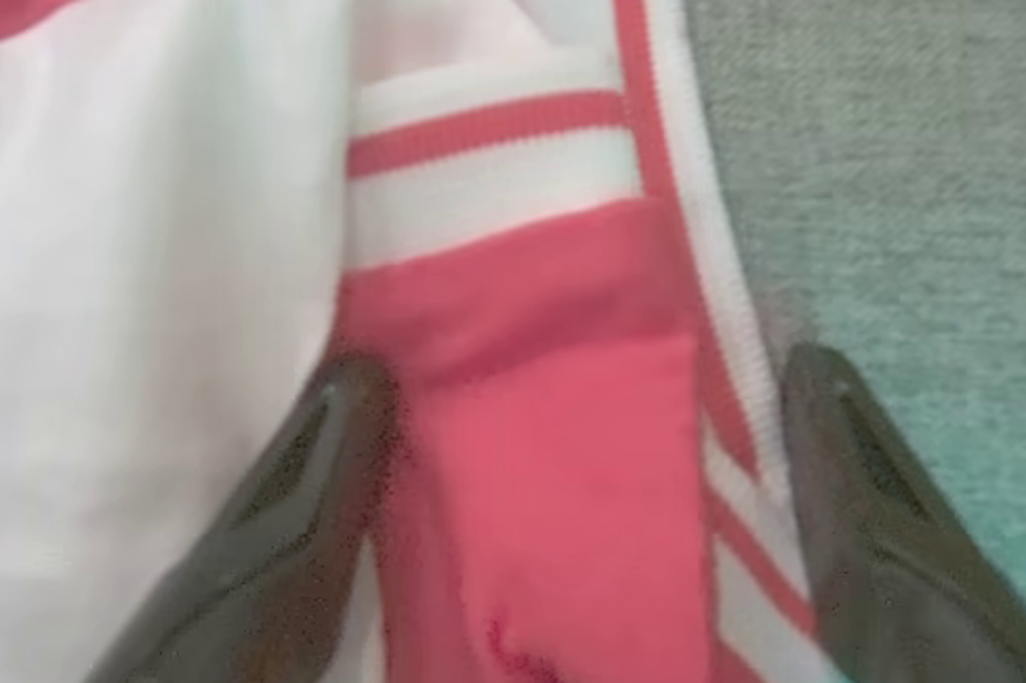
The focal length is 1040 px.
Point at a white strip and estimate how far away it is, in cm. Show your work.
Position in the image: (438, 207)
Opposite edges: (349, 227), (633, 158)
Size in the image = √((633 - 349)² + (227 - 158)²) = 292 px
True size ≈ 2.7 cm
Depth = focal length · true size / size in the image = 1040 · 2.7 / 292 = 9.6 cm
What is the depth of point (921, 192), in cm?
10.6
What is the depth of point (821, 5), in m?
0.114
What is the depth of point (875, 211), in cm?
10.6
